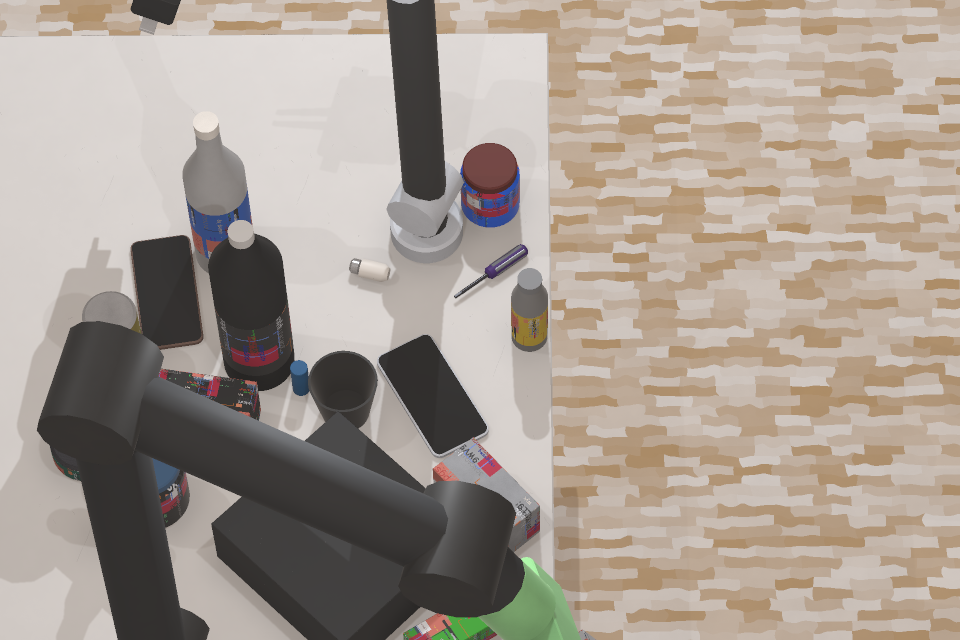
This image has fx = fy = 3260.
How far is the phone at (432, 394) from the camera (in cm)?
404.9
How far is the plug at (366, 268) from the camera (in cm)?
415.6
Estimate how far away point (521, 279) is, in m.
3.920
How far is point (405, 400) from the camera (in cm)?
399.2
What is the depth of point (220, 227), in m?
3.984
